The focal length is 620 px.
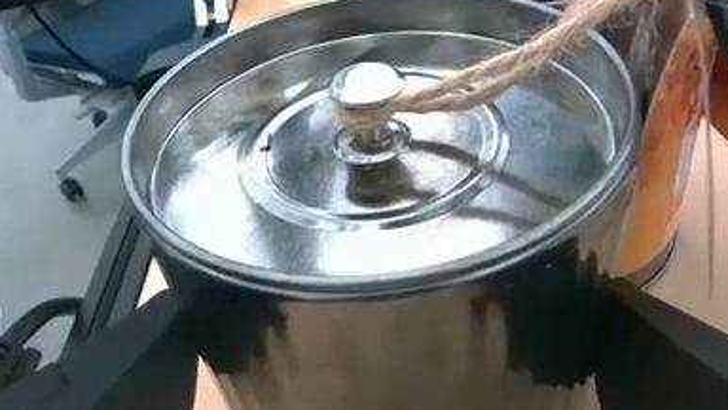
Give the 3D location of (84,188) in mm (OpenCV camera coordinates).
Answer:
(-827, -47, 1762)

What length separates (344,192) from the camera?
0.086 m

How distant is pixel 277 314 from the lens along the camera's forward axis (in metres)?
0.074

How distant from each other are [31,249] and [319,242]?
175.0 centimetres

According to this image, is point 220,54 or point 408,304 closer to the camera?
point 408,304

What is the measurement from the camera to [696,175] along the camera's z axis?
197 millimetres

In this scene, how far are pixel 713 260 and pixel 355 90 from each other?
12.8 cm

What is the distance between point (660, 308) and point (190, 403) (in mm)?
72

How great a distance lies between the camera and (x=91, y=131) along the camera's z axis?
2010mm

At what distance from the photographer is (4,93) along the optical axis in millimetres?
2374

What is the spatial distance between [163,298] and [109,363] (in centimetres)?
2.2

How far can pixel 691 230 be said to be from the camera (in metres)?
0.181

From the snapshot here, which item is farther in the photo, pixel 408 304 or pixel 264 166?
pixel 264 166

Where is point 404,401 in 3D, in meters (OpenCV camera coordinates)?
(0.005, 0.026, 0.082)

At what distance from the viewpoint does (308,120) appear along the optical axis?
0.331 feet

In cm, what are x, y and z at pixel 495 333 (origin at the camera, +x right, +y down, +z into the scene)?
(1.6, 1.6, 7.7)

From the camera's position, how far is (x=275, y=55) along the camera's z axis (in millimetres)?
115

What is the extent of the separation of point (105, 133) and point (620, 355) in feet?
6.474

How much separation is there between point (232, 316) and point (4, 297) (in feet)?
5.388

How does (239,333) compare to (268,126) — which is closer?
(239,333)

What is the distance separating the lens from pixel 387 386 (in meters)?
0.080
